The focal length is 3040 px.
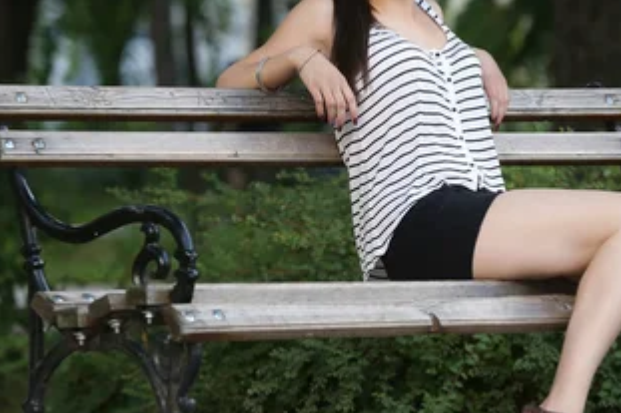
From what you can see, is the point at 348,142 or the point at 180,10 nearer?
the point at 348,142

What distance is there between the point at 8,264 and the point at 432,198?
5.04 m

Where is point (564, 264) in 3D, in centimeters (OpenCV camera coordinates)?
(61, 14, 729)

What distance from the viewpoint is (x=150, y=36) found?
23.3 m

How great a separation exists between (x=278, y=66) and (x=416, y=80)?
37 centimetres

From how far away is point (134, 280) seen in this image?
708 centimetres

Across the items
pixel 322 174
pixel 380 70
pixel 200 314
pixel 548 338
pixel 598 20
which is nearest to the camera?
pixel 200 314

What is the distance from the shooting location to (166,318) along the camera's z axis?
667 centimetres

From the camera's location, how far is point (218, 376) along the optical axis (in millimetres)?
9878

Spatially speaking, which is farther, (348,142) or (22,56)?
(22,56)

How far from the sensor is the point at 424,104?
7761 millimetres

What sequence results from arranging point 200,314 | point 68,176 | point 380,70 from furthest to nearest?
point 68,176
point 380,70
point 200,314

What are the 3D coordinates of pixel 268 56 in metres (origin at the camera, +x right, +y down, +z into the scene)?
(-0.11, -0.39, 7.95)

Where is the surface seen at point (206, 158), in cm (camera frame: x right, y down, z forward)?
(-27, -13, 793)

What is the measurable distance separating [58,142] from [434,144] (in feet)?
3.11

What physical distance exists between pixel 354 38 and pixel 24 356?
419 cm

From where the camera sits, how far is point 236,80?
807 cm

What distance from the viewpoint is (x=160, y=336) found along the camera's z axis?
281 inches

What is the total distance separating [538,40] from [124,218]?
10221 millimetres

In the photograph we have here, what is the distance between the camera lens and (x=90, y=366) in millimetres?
10595

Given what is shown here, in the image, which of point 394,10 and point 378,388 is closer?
point 394,10

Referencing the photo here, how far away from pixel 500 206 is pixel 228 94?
38.5 inches

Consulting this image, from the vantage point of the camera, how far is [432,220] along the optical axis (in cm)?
749
